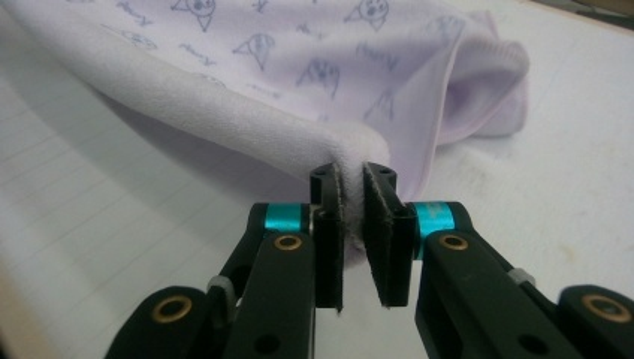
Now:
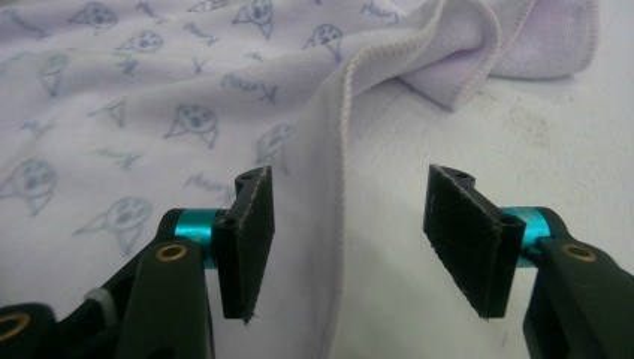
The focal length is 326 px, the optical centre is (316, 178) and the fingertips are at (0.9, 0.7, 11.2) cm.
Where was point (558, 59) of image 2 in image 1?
[498, 120]
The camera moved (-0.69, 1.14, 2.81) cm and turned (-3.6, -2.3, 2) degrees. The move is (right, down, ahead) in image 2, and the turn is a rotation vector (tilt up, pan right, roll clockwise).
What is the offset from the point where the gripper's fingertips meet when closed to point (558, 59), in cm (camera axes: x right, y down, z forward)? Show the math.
Match in image 1: (498, 120)
Lens distortion: small
Corrected for the turn = (498, 120) rotated by (3.6, 2.3, -2) degrees = (516, 90)
Shift in x = 516 - 558 = -42 px
Pixels from centre = 516 - 316 = 200 px
Depth = (focal length * move right - pixels from centre * move ahead) / shift = (326 * (-0.69) - 200 * 2.81) / (-42) = (-224.94 - 562) / (-42) = -786.94 / (-42) = 18.7 cm
Right of the camera ~ 14.0 cm
Down from the camera ~ -7.0 cm
From the fingertips = (right, down, depth) - fingertips = (14.0, -7.0, 18.7) - (0.9, 0.7, 11.2) = (13.1, -7.7, 7.5) cm
Would the fingertips close on that exact spot? no
